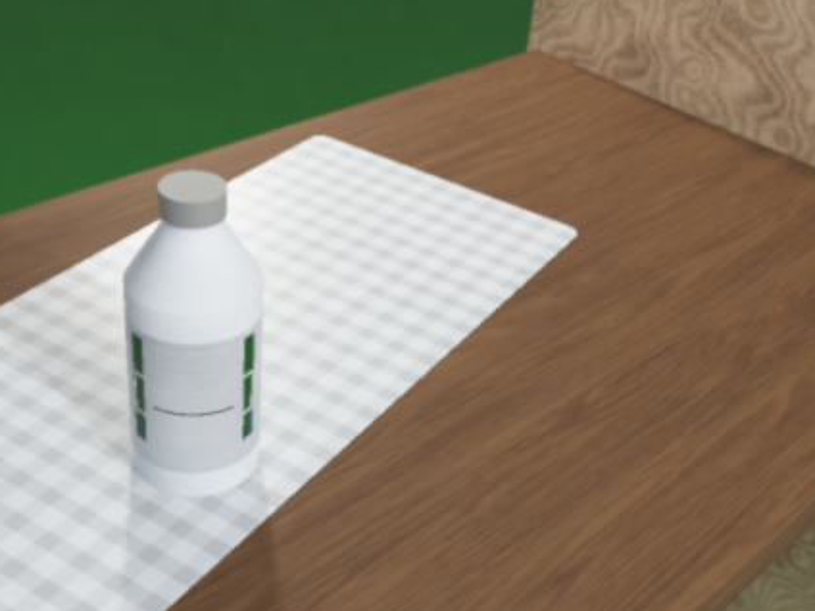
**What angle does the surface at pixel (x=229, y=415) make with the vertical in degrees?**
0

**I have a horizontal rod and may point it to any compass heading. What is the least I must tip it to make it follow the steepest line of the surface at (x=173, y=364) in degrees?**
90

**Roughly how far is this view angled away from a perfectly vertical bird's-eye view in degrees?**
57

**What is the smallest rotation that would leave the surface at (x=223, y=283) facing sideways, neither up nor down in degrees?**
32

